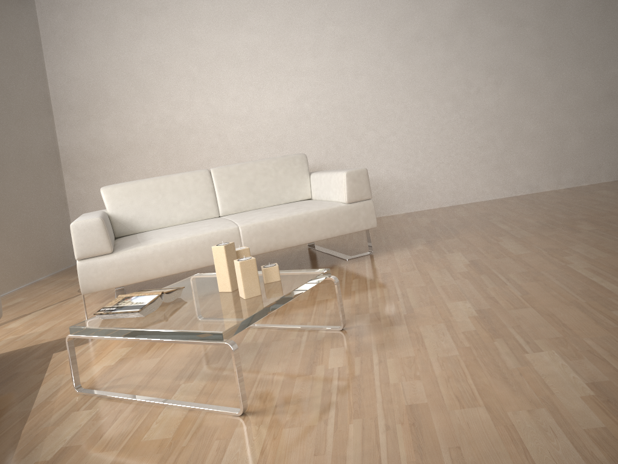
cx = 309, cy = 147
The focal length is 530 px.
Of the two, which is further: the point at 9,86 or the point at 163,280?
the point at 9,86

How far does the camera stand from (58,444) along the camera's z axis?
158cm

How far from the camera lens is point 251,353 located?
2.06 meters

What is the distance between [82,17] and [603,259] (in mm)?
5034

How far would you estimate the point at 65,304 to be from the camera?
3.52 m

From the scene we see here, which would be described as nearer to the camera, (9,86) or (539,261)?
(539,261)

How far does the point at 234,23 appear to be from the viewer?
524cm

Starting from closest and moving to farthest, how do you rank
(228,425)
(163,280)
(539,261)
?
1. (228,425)
2. (539,261)
3. (163,280)

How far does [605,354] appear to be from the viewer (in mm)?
1567

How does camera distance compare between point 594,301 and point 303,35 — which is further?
point 303,35

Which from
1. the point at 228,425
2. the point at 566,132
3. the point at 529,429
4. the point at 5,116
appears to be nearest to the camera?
the point at 529,429

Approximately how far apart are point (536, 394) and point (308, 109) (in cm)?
396

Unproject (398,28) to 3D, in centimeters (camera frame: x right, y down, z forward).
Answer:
(86, -115, 510)

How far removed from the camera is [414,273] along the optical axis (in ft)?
9.33

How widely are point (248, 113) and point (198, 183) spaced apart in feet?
5.56

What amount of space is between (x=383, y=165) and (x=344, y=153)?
399 millimetres

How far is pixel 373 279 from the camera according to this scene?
2.86 metres

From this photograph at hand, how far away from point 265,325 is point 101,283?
1.03 m

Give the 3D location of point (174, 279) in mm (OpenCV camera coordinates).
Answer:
(-961, 940, 3763)

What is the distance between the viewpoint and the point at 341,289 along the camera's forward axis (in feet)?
9.09

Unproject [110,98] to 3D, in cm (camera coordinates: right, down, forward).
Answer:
(-202, -49, 536)

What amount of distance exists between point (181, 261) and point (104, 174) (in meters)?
2.80

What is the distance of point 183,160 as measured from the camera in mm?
5299
